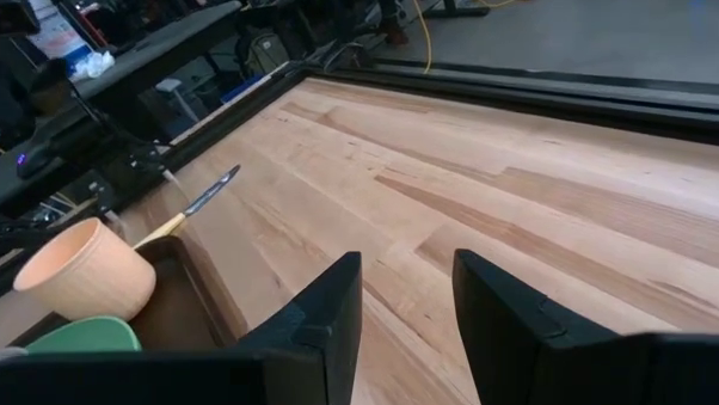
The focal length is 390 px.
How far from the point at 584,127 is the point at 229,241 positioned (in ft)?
1.22

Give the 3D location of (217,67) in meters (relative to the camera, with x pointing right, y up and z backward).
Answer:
(-1.336, 1.276, -3.660)

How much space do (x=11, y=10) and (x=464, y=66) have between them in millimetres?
2595

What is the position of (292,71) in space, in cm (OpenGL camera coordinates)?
(-13.3, 26.0, -76.6)

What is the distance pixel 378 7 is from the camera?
349.3cm

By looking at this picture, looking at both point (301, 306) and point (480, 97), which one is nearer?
point (301, 306)

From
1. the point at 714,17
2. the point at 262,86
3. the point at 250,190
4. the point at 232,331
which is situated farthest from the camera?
the point at 714,17

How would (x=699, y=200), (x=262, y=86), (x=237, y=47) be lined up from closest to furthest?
(x=699, y=200), (x=262, y=86), (x=237, y=47)

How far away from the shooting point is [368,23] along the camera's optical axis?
3577mm

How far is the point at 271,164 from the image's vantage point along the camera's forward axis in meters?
0.54

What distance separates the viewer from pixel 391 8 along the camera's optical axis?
3.38m

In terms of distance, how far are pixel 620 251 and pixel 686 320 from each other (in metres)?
0.05

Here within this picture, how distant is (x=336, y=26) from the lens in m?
3.44

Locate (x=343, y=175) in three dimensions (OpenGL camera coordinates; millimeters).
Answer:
(-18, 31, -436)

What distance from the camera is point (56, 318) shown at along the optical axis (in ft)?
1.41

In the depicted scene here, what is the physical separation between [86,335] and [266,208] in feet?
0.68

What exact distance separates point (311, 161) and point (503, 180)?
0.826 feet

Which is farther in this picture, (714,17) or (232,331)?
(714,17)

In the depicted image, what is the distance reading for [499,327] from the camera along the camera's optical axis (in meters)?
0.07

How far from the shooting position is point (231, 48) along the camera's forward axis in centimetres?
365.8

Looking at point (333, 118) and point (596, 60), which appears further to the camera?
point (596, 60)

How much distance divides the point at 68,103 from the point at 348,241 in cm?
49.7

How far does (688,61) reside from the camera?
67.60 inches
